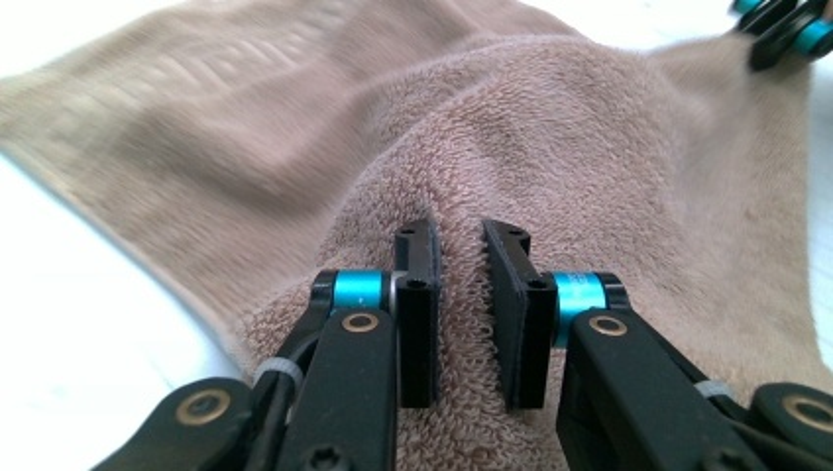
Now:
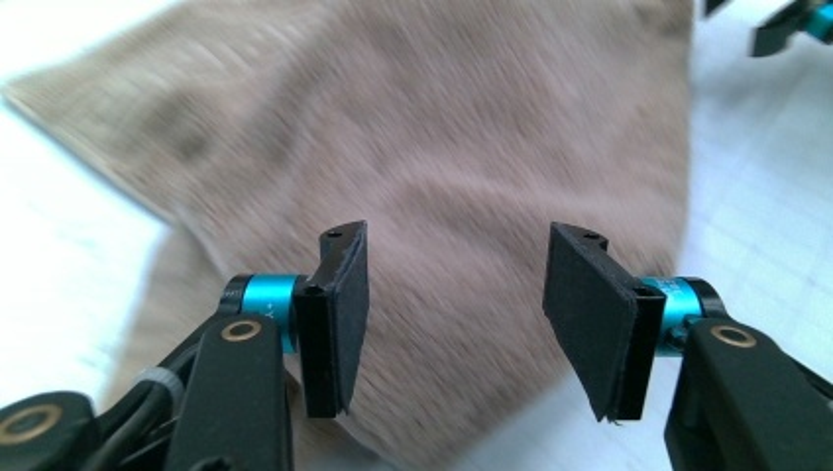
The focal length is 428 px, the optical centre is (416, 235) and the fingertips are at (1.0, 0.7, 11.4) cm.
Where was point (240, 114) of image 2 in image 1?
[215, 136]
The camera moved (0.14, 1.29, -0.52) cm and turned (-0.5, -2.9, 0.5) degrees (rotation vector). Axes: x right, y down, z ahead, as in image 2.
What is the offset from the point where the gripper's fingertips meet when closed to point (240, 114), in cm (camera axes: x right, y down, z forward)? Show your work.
Match in image 1: (215, 136)
Lens distortion: small
Without the rotation = (215, 136) rotated by (0.5, 2.9, -0.5) degrees = (240, 136)
Shift in y = 136 − 114 = 22 px
Pixels from centre = 136 − 235 = -99 px
Depth = (focal length × move down − pixels from centre × move ahead) / shift = (428 × 1.29 − (-99) × (-0.52)) / 22 = (552.12 − 51.48) / 22 = 500.64 / 22 = 22.8 cm
Right of the camera = (x − centre x) × depth / focal length = (240 − 416) × 22.8 / 428 = -9.4 cm
Down from the camera = (y − centre y) × depth / focal length = (114 − 235) × 22.8 / 428 = -6.4 cm
From the fingertips = (right, down, depth) − fingertips = (-9.4, -6.4, 22.8) − (1.0, 0.7, 11.4) = (-10.4, -7.1, 11.4) cm
If I closed now, would that point be between the fingertips? no
